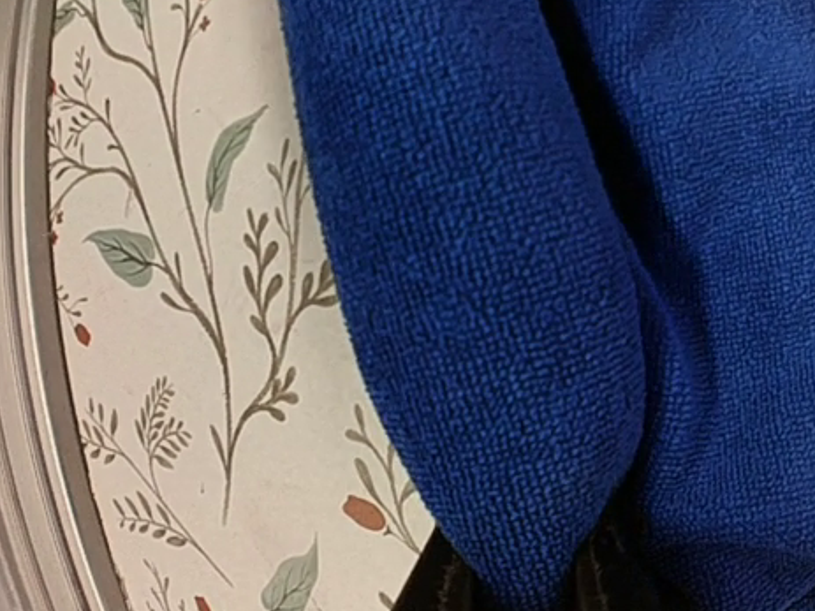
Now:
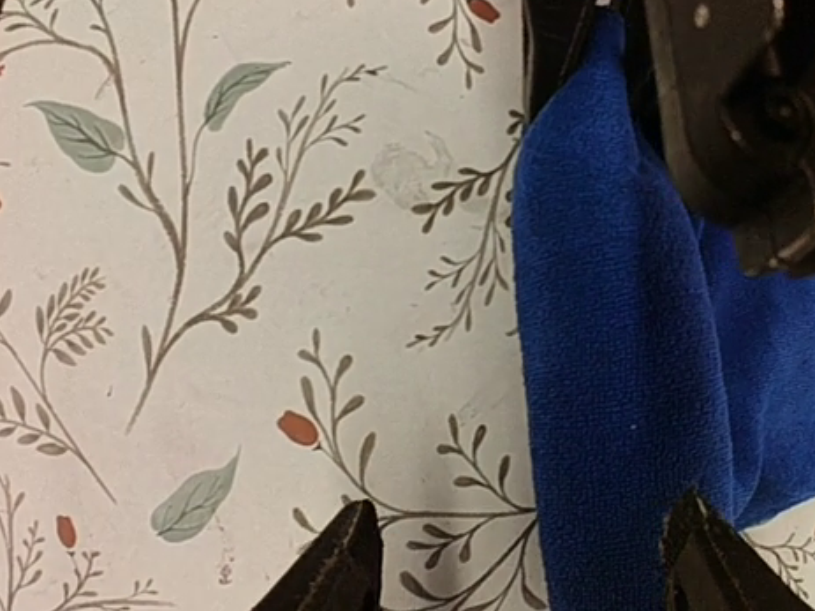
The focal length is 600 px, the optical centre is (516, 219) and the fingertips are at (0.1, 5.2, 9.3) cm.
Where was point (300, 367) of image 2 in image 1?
[350, 448]
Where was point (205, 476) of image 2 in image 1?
[293, 562]
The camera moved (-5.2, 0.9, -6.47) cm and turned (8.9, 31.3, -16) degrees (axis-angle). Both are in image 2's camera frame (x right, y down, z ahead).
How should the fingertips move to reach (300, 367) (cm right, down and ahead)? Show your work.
Match in image 1: (350, 448)
Lens distortion: large, but it has little effect on this depth
Without the rotation = (350, 448) rotated by (-8.9, -31.3, 16) degrees = (-292, 556)
Disparity in x = -292 - 300 = -592 px
Pixels from centre = -292 - 516 = -808 px
Depth = (focal length * move right - pixels from centre * move ahead) / disparity = (600 * (-5.2) - (-808) * (-6.47)) / (-592) = (-3120 - 5227.76) / (-592) = -8347.76 / (-592) = 14.1 cm
Right of the camera ≈ -5.4 cm
Down from the camera ≈ 3.7 cm
From the fingertips = (right, down, depth) - fingertips = (-5.4, 3.7, 14.1) - (0.1, 5.2, 9.3) = (-5.5, -1.5, 4.8) cm
Would the fingertips close on that exact spot? no
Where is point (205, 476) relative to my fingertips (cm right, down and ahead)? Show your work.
Match in image 1: (293, 562)
Lens distortion: large, but it has little effect on this depth
Without the rotation = (293, 562) rotated by (-8.9, -31.3, 16) degrees = (-558, 781)
Disparity in x = -558 - 205 = -763 px
Pixels from centre = -558 - 516 = -1074 px
Depth = (focal length * move right - pixels from centre * move ahead) / disparity = (600 * (-5.2) - (-1074) * (-6.47)) / (-763) = (-3120 - 6948.78) / (-763) = -10068.78 / (-763) = 13.2 cm
Right of the camera ≈ -8.1 cm
Down from the camera ≈ 6.7 cm
From the fingertips = (right, down, depth) - fingertips = (-8.1, 6.7, 13.2) - (0.1, 5.2, 9.3) = (-8.2, 1.5, 3.9) cm
Would the fingertips close on that exact spot? no
